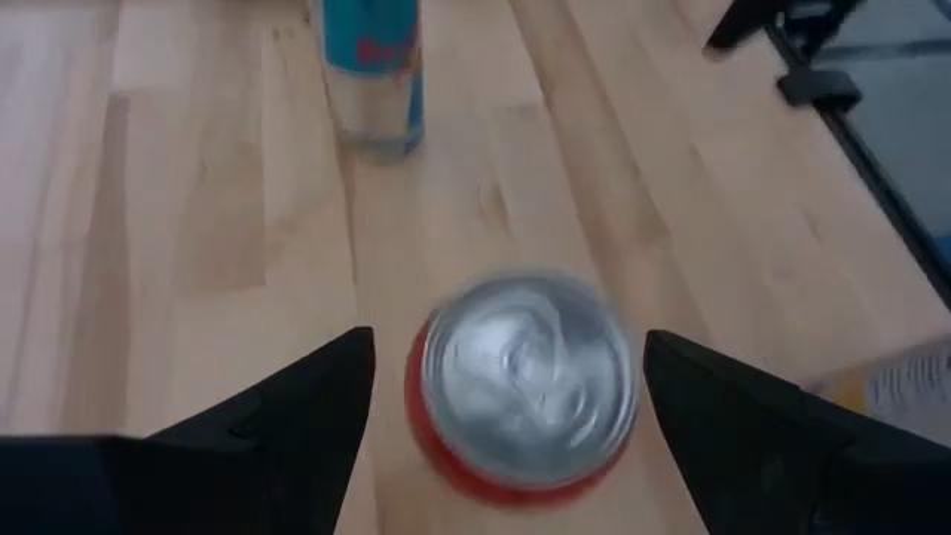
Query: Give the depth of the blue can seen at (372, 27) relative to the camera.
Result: It's about 217 millimetres away.
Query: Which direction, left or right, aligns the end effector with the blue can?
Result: left
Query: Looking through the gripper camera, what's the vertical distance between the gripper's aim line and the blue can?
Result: Go 85 millimetres up.
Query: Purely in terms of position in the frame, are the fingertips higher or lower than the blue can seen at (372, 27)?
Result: The fingertips are lower in the frame.
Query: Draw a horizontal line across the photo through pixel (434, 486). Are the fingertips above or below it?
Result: In the photo, the fingertips are above pixel (434, 486).
